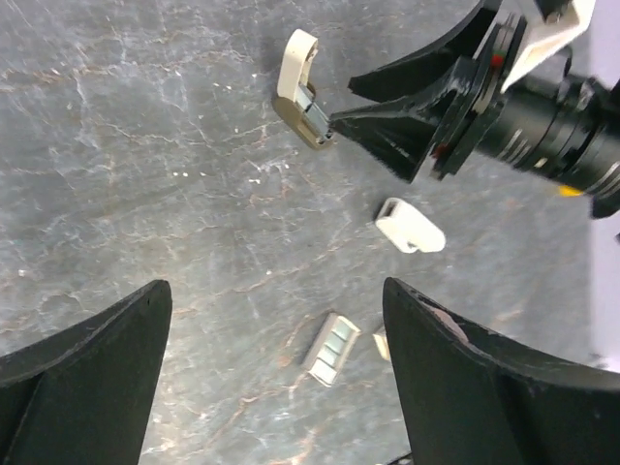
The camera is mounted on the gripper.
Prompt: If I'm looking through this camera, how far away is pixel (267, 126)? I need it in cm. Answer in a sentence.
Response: In camera coordinates, pixel (267, 126) has a depth of 34.0 cm.

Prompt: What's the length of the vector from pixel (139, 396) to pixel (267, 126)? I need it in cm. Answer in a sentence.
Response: Measured in 3D, the distance from pixel (139, 396) to pixel (267, 126) is 26.5 cm.

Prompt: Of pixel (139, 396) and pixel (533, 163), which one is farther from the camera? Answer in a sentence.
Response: As for pixel (533, 163) and pixel (139, 396), the farther away is pixel (533, 163).

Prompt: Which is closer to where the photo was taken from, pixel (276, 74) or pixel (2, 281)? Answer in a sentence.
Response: Of pixel (276, 74) and pixel (2, 281), the one in front from the camera's view is pixel (2, 281).

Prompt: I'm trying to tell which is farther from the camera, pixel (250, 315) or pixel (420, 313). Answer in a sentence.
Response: Checking pixel (250, 315) against pixel (420, 313), the farther from the camera turns out to be pixel (250, 315).

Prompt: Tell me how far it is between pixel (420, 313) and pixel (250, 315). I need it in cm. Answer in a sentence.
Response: From pixel (420, 313) to pixel (250, 315) it is 24.1 cm.

